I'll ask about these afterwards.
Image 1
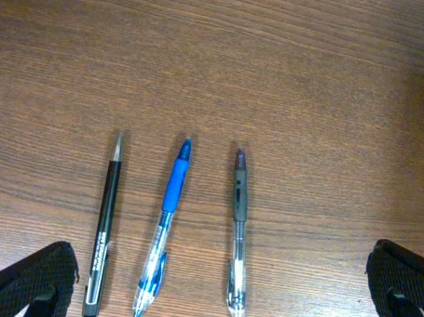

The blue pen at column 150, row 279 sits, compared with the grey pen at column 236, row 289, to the left in the photo.
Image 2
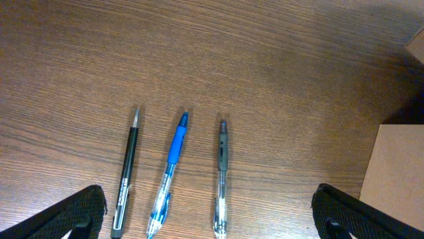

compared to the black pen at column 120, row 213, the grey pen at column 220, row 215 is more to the right in this shot.
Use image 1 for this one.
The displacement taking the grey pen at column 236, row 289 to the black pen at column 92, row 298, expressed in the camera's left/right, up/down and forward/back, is 4.2 inches to the left, 0.0 inches down and 0.5 inches back.
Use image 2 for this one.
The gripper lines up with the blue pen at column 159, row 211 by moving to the left.
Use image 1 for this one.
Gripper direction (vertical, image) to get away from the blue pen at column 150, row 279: up.
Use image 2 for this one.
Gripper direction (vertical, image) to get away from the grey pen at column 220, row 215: up.
